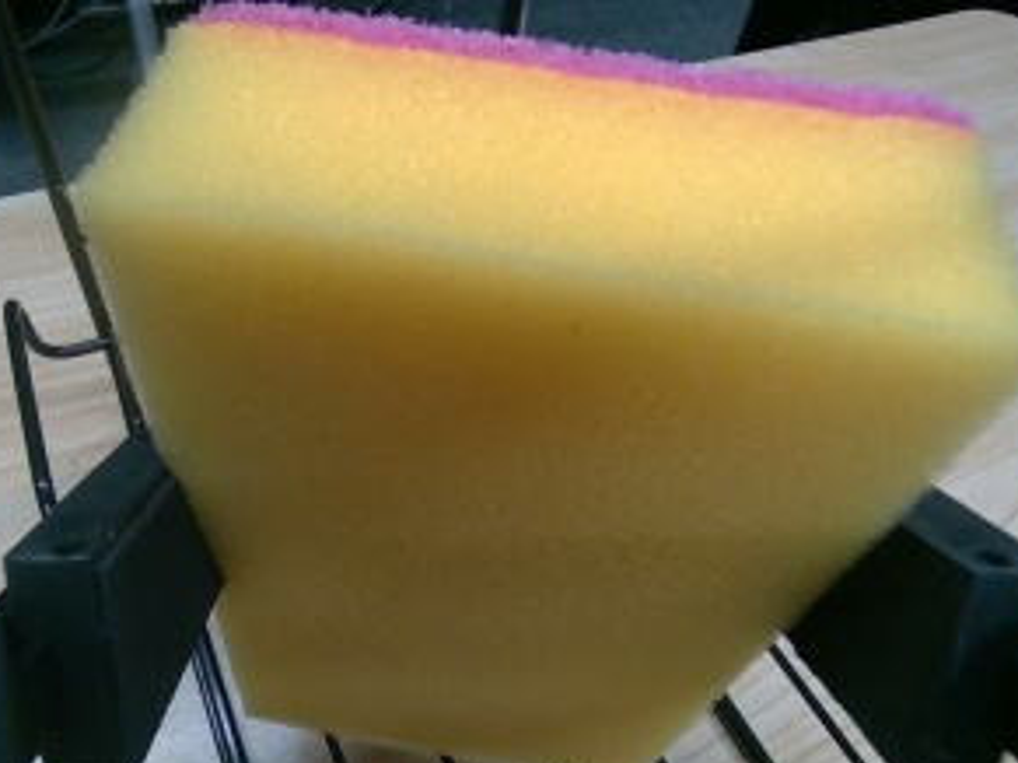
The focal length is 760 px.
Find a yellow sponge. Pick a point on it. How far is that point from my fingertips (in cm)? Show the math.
Where the fingertips would meet: pixel (482, 464), depth ≈ 11.2 cm
Yellow sponge: pixel (547, 383), depth ≈ 5.2 cm
Forward = object depth - fingertip depth = 5.2 - 11.2 = -6.0 cm
Right of the fingertips ≈ -0.1 cm
Down from the fingertips ≈ -0.9 cm
Distance = √(forward² + right² + down²) = √((-6.0)² + (-0.1)² + (-0.9)²) = 6.1 cm
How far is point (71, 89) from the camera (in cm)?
147.7
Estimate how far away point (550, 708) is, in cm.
9.4
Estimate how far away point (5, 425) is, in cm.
21.2
